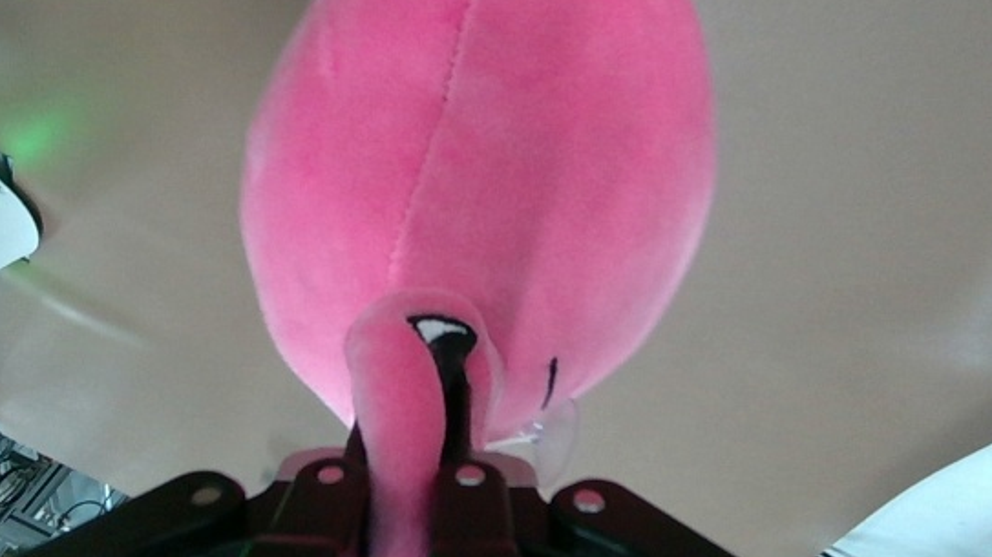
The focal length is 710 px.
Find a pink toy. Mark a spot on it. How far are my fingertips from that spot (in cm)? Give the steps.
Where the fingertips would meet: at (417, 454), depth ≈ 16.4 cm
Pink toy: at (479, 152), depth ≈ 15.9 cm
Forward = object depth − fingertip depth = 15.9 − 16.4 = -0.5 cm
Right of the fingertips ≈ 1.4 cm
Down from the fingertips ≈ -7.0 cm
Straight-line distance = √(forward² + right² + down²) = √((-0.5)² + 1.4² + (-7.0)²) = 7.2 cm
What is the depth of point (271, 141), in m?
0.172
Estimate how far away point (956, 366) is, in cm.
54.7
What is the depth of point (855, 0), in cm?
41.2
